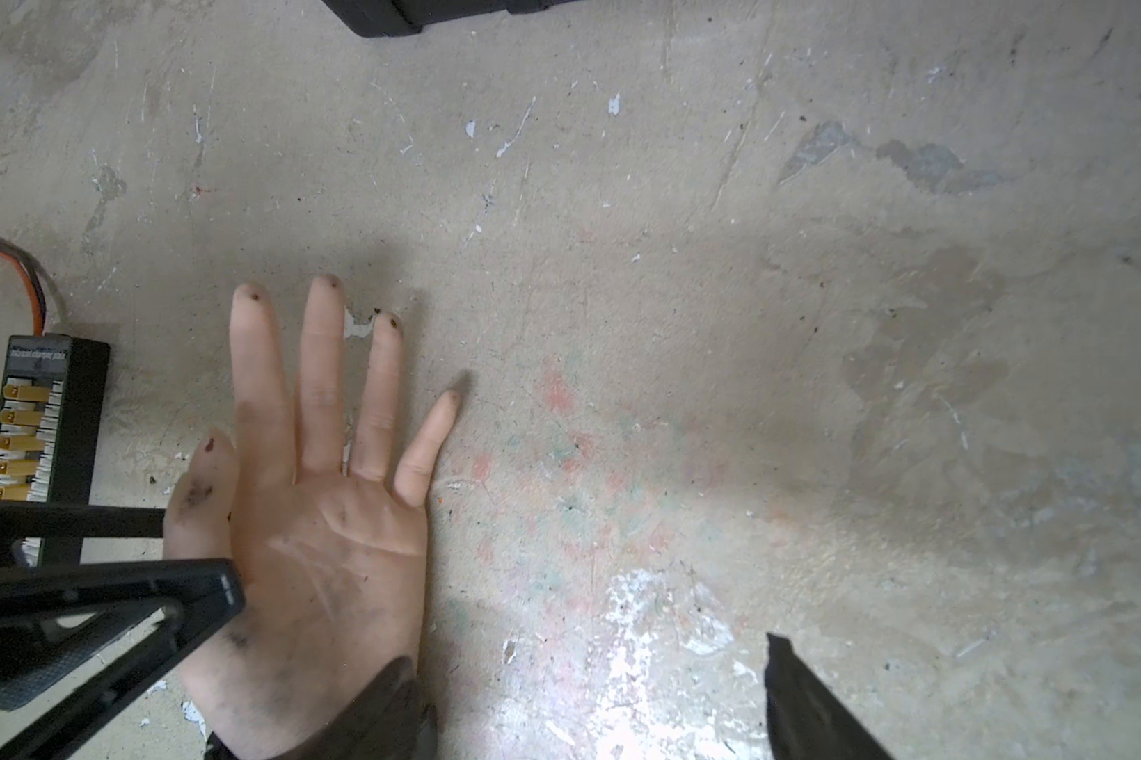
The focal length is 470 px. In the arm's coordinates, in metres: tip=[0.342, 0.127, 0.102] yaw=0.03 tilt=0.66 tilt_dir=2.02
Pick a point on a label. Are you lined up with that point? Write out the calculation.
Label: at (39, 354)
Spot straight below the gripper: (662, 586)
Gap right in the picture ~ -0.375 m
Gap up in the picture ~ 0.104 m
Picture right, in the arm's axes = (cos(yaw), sin(yaw)) = (cos(0.03), sin(0.03)) = (1.000, 0.030)
Picture up, in the arm's axes = (-sin(yaw), cos(yaw)) = (-0.030, 1.000)
Move = gap right * picture right + gap up * picture up = -0.375 * (1.000, 0.030) + 0.104 * (-0.030, 1.000) = (-0.378, 0.093) m
Goal = tip + move = (0.342, 0.127) + (-0.378, 0.093) = (-0.036, 0.220) m
Length of the move = sqrt((-0.378)**2 + 0.093**2) = 0.389 m
Lined up (within 0.02 m)? 0.389 >= 0.02, so no
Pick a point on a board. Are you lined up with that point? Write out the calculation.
Board: at (81, 433)
Spot straight below the gripper: (662, 586)
Gap right in the picture ~ -0.349 m
Gap up in the picture ~ 0.061 m
Picture right, in the arm's axes = (cos(yaw), sin(yaw)) = (cos(0.03), sin(0.03)) = (1.000, 0.030)
Picture up, in the arm's axes = (-sin(yaw), cos(yaw)) = (-0.030, 1.000)
Move = gap right * picture right + gap up * picture up = -0.349 * (1.000, 0.030) + 0.061 * (-0.030, 1.000) = (-0.351, 0.051) m
Goal = tip + move = (0.342, 0.127) + (-0.351, 0.051) = (-0.009, 0.178) m
Length of the move = sqrt((-0.351)**2 + 0.051**2) = 0.355 m
Lined up (within 0.02 m)? 0.355 >= 0.02, so no
